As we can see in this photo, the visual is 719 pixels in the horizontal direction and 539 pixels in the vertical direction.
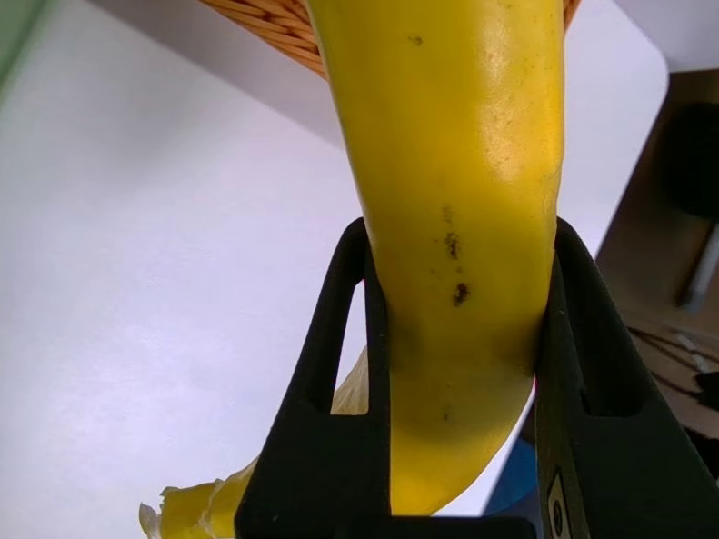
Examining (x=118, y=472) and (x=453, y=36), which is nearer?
(x=453, y=36)

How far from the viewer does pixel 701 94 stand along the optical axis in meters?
1.473

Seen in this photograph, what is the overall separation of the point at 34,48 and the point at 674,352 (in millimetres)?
1714

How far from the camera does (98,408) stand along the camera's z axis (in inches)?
12.76

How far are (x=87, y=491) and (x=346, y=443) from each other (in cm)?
30.3

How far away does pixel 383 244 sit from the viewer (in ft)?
0.316

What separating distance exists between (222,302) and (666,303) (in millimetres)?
1595

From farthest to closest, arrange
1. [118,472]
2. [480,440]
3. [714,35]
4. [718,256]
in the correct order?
[718,256] > [714,35] > [118,472] > [480,440]

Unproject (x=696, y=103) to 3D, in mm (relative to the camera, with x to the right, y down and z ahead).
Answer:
(890, -439, 1482)

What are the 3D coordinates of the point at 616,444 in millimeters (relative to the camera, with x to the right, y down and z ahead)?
(34, 23, 75)

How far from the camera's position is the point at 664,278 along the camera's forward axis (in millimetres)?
1598

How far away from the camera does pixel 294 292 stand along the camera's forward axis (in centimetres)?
36.1

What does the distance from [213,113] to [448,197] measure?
0.872ft

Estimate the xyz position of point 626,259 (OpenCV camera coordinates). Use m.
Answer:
(0.709, -0.026, 1.517)

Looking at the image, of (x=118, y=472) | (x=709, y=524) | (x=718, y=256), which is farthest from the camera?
(x=718, y=256)

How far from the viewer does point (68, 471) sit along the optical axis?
32.3 cm

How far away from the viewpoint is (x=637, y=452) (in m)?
0.073

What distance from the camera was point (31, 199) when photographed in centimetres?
29.4

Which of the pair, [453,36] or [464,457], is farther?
[464,457]

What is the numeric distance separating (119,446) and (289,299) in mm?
122

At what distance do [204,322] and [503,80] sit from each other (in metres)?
0.291

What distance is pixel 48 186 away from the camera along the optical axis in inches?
11.64
